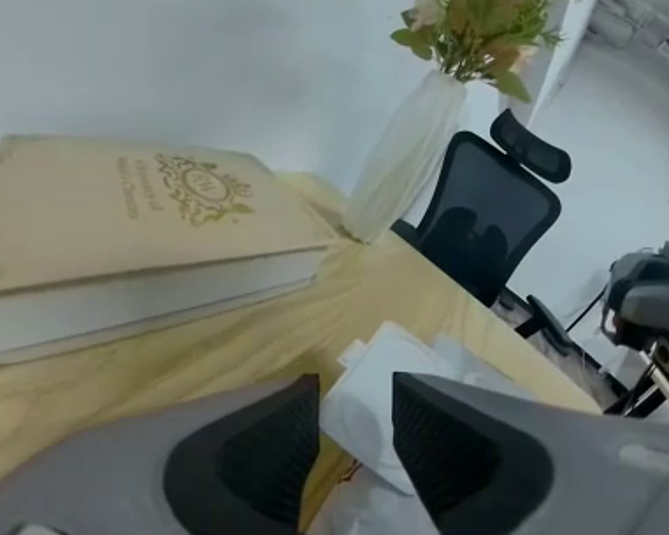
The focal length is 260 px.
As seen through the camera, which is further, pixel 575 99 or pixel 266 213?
pixel 575 99

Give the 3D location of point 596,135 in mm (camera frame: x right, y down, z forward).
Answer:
(2820, -1398, 1869)

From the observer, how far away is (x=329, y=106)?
1.170ft

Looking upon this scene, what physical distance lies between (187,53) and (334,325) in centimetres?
27.2

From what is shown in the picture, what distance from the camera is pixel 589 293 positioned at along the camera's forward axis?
225.0cm

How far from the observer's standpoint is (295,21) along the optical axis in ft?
0.736

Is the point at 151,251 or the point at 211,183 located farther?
the point at 211,183

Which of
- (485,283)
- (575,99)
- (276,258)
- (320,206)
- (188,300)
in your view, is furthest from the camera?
(575,99)

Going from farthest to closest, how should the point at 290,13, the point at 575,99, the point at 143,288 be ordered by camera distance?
the point at 575,99 > the point at 290,13 > the point at 143,288

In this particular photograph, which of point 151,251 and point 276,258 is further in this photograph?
point 276,258

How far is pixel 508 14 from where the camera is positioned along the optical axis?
0.136m

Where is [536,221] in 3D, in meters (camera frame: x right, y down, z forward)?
(0.790, -0.170, 0.858)

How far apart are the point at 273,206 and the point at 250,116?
16.7cm

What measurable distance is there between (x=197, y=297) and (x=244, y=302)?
0.036 meters

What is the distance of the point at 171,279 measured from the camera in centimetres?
12.3

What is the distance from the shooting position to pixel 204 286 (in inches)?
5.59

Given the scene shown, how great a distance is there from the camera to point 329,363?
0.171m

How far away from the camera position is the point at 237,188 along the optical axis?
0.626ft

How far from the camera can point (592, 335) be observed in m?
2.243

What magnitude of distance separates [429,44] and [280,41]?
16.2cm

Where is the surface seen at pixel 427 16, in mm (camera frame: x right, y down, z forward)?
(80, -228, 171)

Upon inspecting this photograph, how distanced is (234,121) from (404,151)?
196 mm

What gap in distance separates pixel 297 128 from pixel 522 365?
1.414 ft
